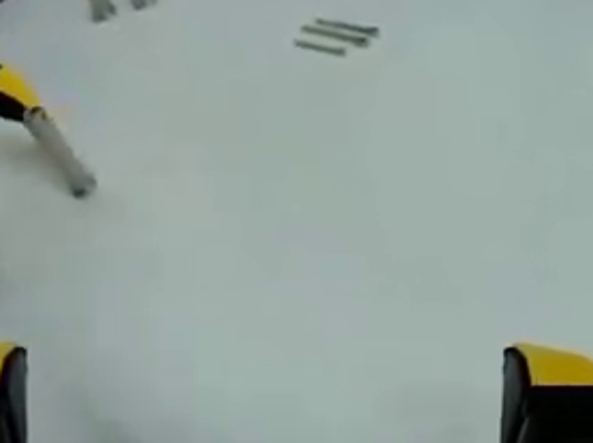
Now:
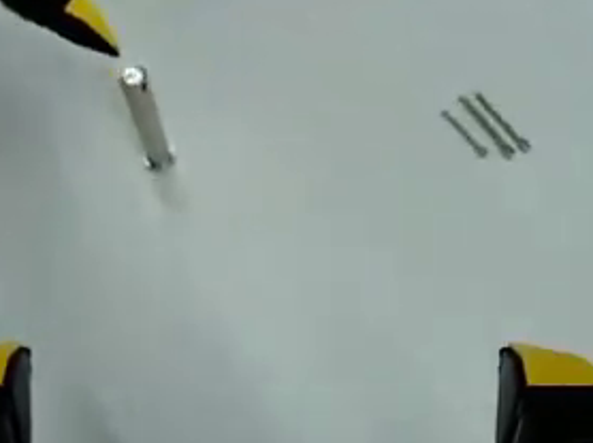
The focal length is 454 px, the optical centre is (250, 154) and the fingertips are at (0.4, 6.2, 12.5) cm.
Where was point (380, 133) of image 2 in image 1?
[251, 79]
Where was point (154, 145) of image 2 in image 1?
[73, 173]
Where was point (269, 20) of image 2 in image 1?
[125, 52]
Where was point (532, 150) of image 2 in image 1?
[381, 32]
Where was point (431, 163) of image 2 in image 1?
[300, 80]
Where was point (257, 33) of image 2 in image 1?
[119, 65]
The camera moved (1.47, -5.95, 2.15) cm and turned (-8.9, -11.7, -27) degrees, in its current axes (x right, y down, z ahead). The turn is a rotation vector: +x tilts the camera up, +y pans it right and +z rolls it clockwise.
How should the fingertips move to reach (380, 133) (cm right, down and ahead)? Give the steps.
In image 1: (251, 79)
Lens distortion: small
Without the rotation = (251, 79) rotated by (8.9, 11.7, 27) degrees = (397, 35)
Disparity in y = 35 - 133 = -98 px
Pixels from centre = 35 - 154 = -119 px
Depth = (focal length · move down - pixels from centre · move ahead) / disparity = (454 · (-5.95) - (-119) · 2.15) / (-98) = (-2701.3 - (-255.85)) / (-98) = -2445.45 / (-98) = 25.0 cm
Right of the camera ≈ 7.4 cm
Down from the camera ≈ -1.2 cm
From the fingertips = (right, down, depth) - fingertips = (7.4, -1.2, 25.0) - (0.4, 6.2, 12.5) = (7.0, -7.4, 12.5) cm
If I closed now, would that point be between the fingertips? no
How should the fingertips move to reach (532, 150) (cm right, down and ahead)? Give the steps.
In image 1: (381, 32)
Lens distortion: large, but it mostly cancels out here
Without the rotation = (381, 32) rotated by (8.9, 11.7, 27) degrees = (562, 48)
Disparity in y = 48 - 150 = -102 px
Pixels from centre = 48 - 154 = -106 px
Depth = (focal length · move down - pixels from centre · move ahead) / disparity = (454 · (-5.95) - (-106) · 2.15) / (-102) = (-2701.3 - (-227.9)) / (-102) = -2473.4 / (-102) = 24.2 cm
Right of the camera ≈ 17.4 cm
Down from the camera ≈ -0.3 cm
From the fingertips = (right, down, depth) - fingertips = (17.4, -0.3, 24.2) - (0.4, 6.2, 12.5) = (17.0, -6.5, 11.7) cm
If I closed now, would that point be between the fingertips? no
